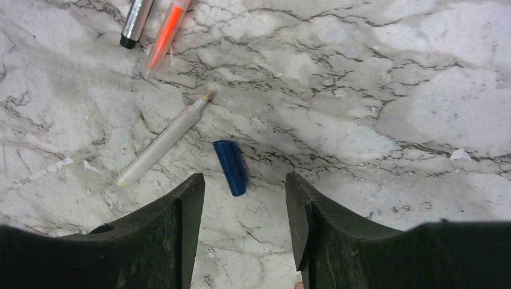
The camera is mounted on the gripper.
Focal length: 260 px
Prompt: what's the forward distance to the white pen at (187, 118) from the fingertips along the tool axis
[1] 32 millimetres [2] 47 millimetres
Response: 2

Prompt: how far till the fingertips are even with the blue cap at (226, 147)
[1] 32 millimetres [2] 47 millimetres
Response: 1

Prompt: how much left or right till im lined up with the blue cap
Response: Left: 14 millimetres

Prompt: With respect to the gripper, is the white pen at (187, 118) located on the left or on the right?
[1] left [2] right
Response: 1

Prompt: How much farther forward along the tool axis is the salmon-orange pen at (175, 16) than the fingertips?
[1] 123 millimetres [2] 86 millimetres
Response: 2

